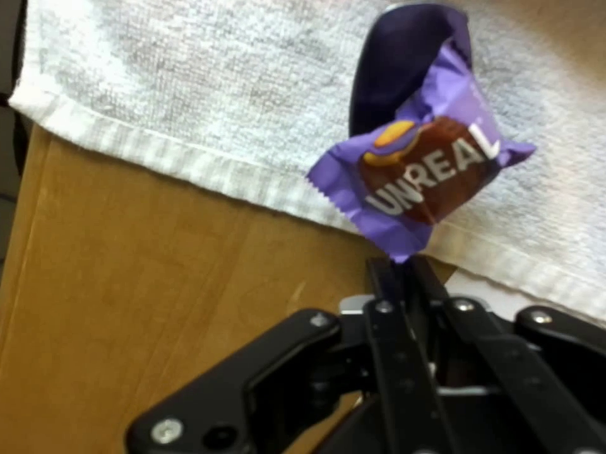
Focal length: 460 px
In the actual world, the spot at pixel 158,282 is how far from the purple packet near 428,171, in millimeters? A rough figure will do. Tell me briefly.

Estimated: 130 mm.

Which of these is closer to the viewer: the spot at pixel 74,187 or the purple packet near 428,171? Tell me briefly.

the purple packet near 428,171

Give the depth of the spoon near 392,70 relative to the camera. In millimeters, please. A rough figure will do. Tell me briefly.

Looks like 138 mm.

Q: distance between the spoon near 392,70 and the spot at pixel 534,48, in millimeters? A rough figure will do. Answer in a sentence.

That's roughly 61 mm.

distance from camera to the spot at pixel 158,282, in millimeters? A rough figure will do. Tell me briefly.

205 mm or so.

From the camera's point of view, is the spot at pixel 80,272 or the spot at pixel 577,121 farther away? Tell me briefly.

the spot at pixel 80,272

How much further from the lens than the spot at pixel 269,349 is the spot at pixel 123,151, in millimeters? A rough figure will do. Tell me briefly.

By about 76 mm.

